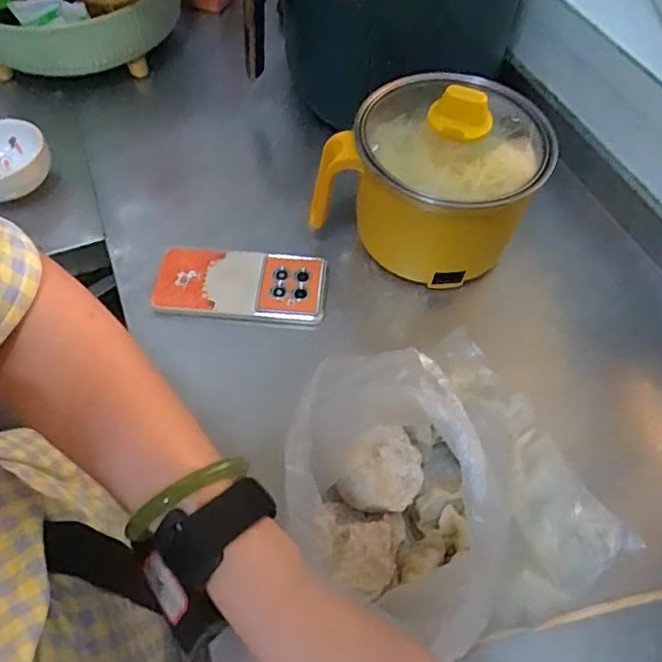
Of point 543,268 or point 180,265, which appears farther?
point 543,268

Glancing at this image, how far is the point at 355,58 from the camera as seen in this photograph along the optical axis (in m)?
0.848

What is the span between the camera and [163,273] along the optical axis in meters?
0.556

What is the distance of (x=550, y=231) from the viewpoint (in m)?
0.638

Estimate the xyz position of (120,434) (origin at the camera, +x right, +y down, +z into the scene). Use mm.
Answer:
(-108, 53, 287)

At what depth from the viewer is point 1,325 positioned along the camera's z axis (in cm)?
25.6

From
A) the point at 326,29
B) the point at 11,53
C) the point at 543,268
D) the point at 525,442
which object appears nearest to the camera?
the point at 525,442

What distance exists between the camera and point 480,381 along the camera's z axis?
0.455 metres

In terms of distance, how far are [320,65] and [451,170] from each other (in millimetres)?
485

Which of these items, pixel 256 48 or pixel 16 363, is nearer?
pixel 16 363

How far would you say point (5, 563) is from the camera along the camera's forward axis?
0.858 ft

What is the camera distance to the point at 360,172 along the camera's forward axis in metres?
0.486

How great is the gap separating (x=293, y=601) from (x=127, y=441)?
11.5 centimetres

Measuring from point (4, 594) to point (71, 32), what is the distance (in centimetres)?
61.1

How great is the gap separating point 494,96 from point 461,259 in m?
0.167

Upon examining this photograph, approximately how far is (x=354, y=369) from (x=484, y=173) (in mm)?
280

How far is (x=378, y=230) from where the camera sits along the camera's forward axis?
56.3cm

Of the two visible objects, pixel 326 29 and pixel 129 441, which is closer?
pixel 129 441

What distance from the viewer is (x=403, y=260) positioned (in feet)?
1.950

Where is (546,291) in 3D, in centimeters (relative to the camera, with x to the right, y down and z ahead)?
(23.0, -4.2, 59.8)

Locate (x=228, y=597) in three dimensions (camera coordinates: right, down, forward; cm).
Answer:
(-4.9, 12.8, 26.8)

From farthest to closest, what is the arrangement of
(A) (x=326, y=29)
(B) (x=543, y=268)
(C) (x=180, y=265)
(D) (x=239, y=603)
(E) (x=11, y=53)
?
1. (A) (x=326, y=29)
2. (E) (x=11, y=53)
3. (B) (x=543, y=268)
4. (C) (x=180, y=265)
5. (D) (x=239, y=603)

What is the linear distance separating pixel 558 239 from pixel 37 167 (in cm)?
58.4
